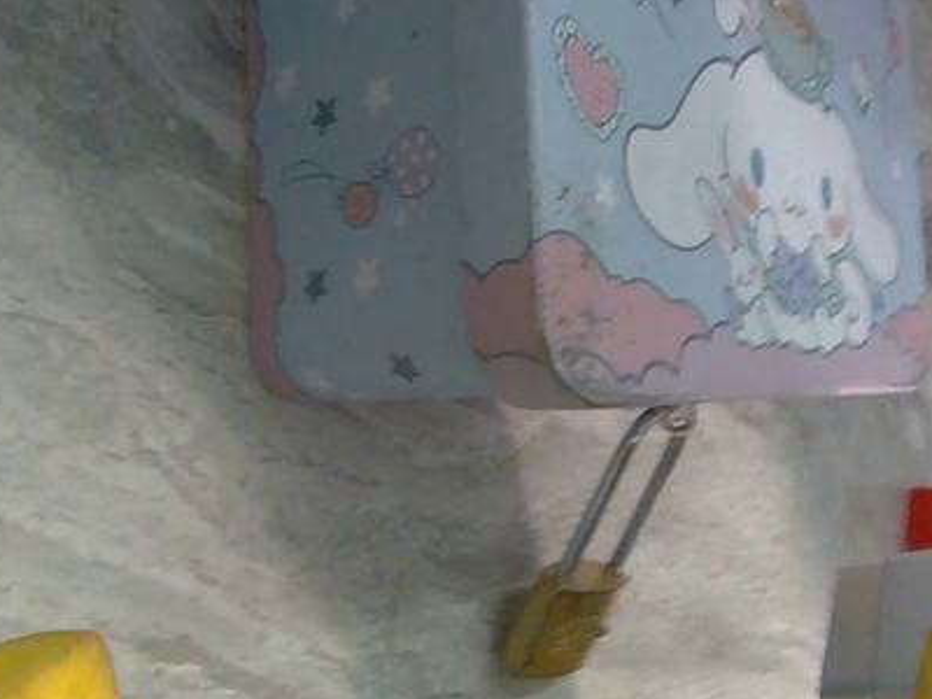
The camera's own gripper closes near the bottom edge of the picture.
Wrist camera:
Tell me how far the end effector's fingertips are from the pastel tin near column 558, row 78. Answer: approximately 8.3 cm
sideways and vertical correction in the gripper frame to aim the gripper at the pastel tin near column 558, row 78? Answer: 0.7 cm to the right / 4.8 cm up
